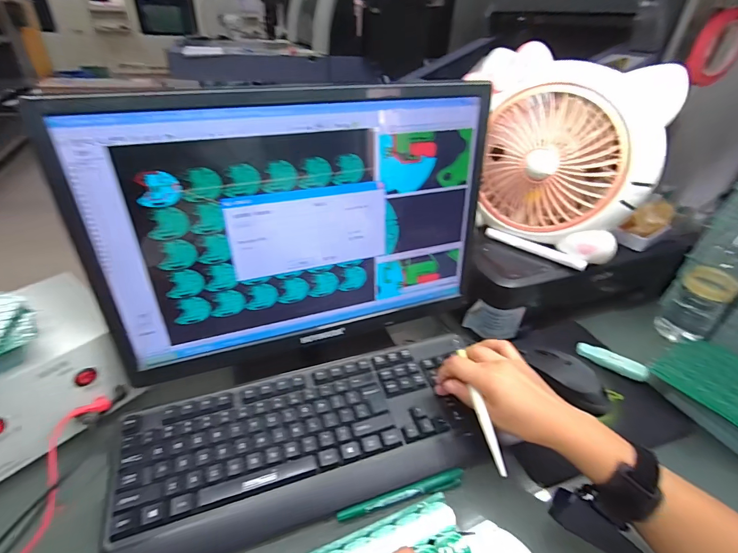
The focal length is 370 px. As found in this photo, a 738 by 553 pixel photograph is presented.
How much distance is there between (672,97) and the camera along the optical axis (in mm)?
434

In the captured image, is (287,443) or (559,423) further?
(287,443)

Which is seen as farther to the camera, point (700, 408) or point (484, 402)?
point (700, 408)

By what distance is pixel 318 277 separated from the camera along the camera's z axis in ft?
1.441

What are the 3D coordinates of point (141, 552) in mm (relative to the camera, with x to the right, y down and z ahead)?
(-202, 244, 325)

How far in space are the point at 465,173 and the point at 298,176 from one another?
0.208 metres

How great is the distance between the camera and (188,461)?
1.213 feet

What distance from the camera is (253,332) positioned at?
0.438 metres

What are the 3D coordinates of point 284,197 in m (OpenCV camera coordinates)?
(-0.088, -0.083, 0.381)

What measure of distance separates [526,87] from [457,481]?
1.641 ft

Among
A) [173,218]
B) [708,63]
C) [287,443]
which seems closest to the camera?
[173,218]

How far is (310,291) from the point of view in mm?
443

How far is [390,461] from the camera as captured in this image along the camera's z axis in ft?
1.401

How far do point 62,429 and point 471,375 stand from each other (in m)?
0.432

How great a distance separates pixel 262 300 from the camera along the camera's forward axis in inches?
16.54

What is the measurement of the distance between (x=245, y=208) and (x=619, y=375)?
0.545 m

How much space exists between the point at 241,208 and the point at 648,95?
0.486 metres

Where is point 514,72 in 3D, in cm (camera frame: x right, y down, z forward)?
(19.6, -27.6, 49.9)

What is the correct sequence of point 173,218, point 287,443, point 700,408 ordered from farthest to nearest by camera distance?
1. point 700,408
2. point 287,443
3. point 173,218

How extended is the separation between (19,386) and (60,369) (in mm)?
32

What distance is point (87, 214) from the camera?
1.056 ft

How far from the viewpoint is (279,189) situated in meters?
0.376
